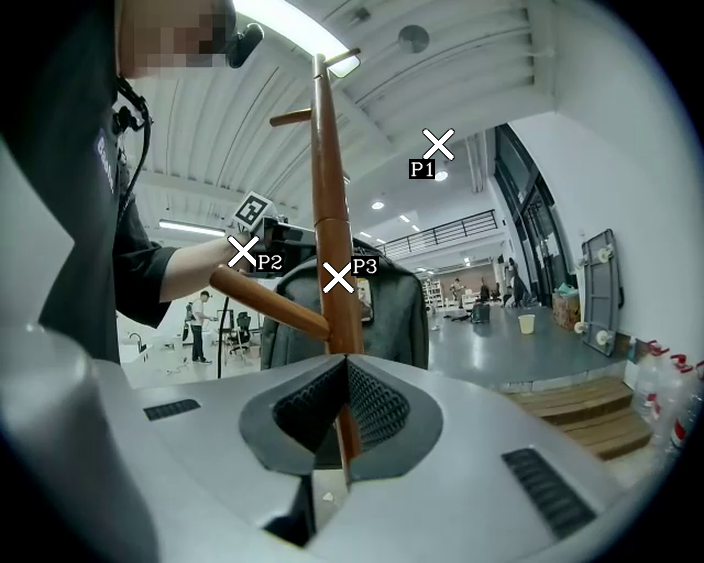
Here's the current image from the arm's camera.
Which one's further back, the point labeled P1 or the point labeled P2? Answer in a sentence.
Between the point labeled P2 and the point labeled P1, the one that lies farther from the camera is the point labeled P1.
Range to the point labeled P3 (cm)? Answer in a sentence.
The range from the camera to the point labeled P3 is 13.0 cm.
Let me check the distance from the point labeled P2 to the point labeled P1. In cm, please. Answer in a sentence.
The 3D distance between the point labeled P2 and the point labeled P1 comes to 211.1 cm.
